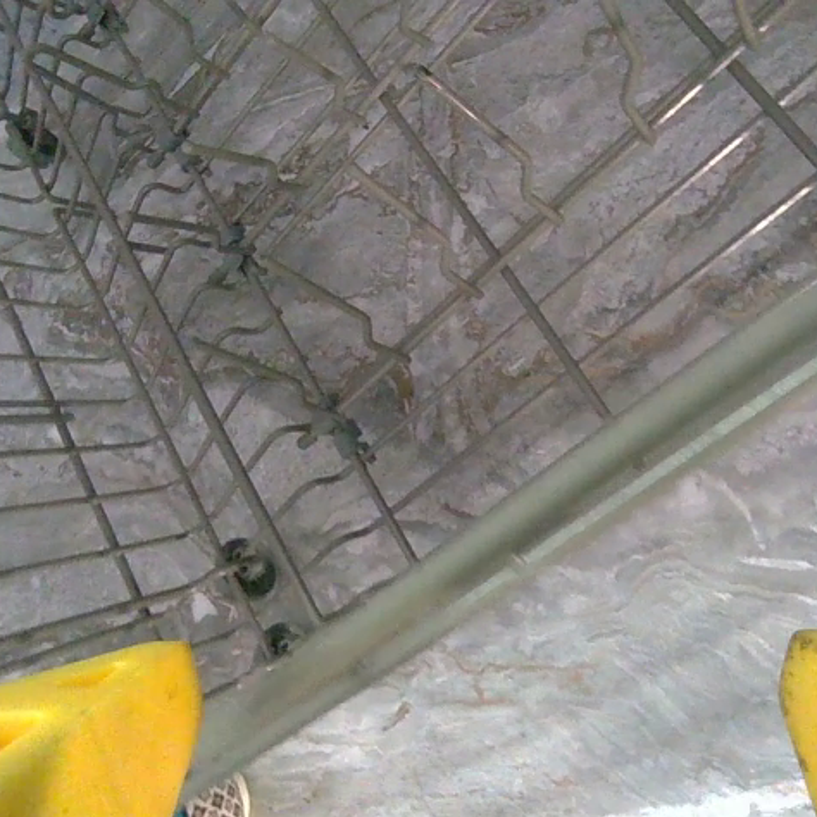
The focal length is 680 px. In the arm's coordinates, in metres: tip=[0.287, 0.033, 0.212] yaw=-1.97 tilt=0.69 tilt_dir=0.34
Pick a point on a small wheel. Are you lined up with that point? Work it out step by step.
Small wheel: pixel (257, 576)
Where the gripper would land, going straight down: (731, 520)
Error right in the image ≈ -0.258 m
Error up in the image ≈ -0.039 m
Image right, in the arm's axes = (cos(yaw), sin(yaw)) = (cos(-1.97), sin(-1.97)) = (-0.389, -0.921)
Image up, in the arm's axes = (-sin(yaw), cos(yaw)) = (0.921, -0.389)
Move = error right · image right + error up · image up = -0.258 · (-0.389, -0.921) + (-0.039) · (0.921, -0.389) = (0.064, 0.253) m
New position = tip + move = (0.287, 0.033) + (0.064, 0.253) = (0.351, 0.286) m
Distance to move = √(0.064² + 0.253²) = 0.261 m
Lined up (within 0.02 m)? 0.261 ≥ 0.02, so no
